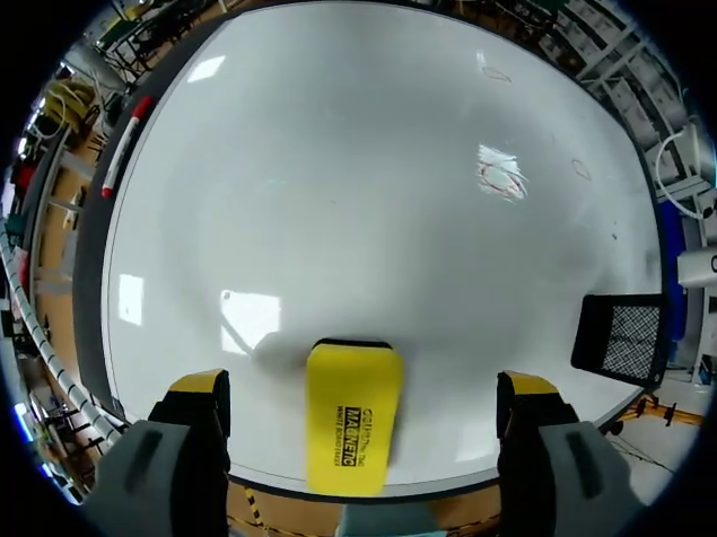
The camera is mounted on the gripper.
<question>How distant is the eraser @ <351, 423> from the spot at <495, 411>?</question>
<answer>11.6 centimetres</answer>
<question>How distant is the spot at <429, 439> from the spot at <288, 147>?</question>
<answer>23.3 centimetres</answer>
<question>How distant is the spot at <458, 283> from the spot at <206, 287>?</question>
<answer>16.9 centimetres</answer>
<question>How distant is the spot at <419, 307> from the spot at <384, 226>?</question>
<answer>5.5 centimetres</answer>
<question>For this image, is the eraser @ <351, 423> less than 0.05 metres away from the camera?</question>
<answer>No.</answer>
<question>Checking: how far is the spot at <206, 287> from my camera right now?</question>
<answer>13.8 centimetres or so.</answer>
